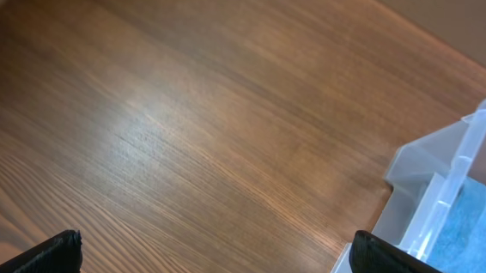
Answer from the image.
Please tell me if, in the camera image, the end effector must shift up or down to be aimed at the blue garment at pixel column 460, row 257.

down

